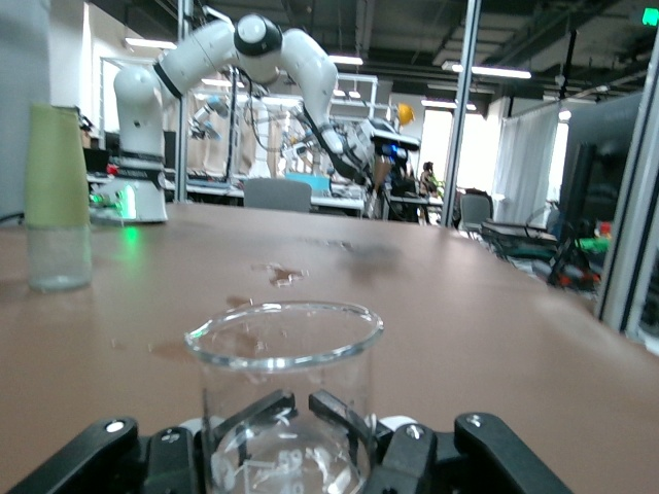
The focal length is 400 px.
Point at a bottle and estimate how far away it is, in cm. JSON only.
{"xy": [56, 172], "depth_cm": 49.4}
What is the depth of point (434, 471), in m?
0.097
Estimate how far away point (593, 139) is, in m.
1.090
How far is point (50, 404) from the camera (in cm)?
29.2
